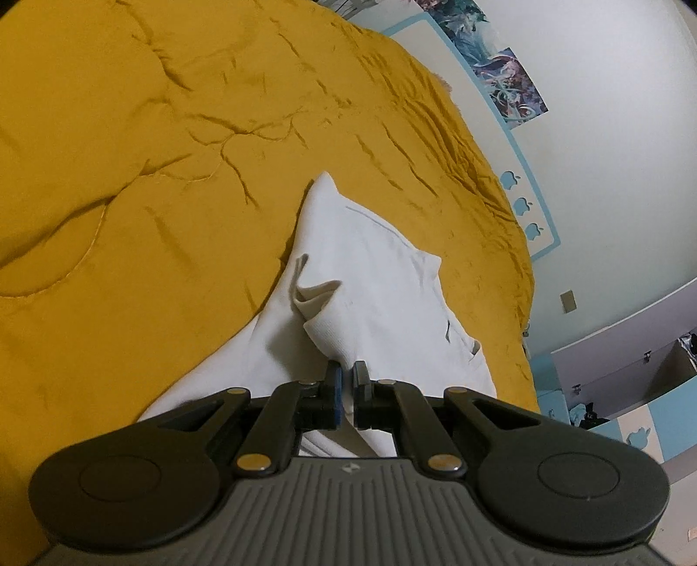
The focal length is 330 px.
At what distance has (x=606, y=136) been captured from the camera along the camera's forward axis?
1.330 meters

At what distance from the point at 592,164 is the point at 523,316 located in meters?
1.079

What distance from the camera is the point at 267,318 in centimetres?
17.4

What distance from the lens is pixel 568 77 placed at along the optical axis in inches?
50.09

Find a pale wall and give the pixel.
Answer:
[610, 109]

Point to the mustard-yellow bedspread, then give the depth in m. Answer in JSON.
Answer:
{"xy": [153, 153], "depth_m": 0.143}

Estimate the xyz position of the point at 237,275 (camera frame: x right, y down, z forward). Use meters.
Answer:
(-0.061, -0.009, 0.172)

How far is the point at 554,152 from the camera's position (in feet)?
4.958

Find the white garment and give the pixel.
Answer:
[370, 279]

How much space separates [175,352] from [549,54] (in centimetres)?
221.5

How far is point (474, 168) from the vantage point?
1.384 m

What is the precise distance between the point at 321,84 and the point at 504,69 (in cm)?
161.7

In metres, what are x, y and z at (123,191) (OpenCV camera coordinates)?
(-0.109, -0.049, 0.124)

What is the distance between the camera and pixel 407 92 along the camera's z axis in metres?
1.194

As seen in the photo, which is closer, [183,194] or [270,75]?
[183,194]

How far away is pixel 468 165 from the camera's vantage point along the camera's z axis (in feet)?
4.515

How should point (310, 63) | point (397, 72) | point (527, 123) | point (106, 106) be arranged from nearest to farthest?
point (106, 106)
point (310, 63)
point (397, 72)
point (527, 123)

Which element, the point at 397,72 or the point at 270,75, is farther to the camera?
the point at 397,72

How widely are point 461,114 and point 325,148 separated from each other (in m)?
1.627

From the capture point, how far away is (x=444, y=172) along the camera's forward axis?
1.349 metres
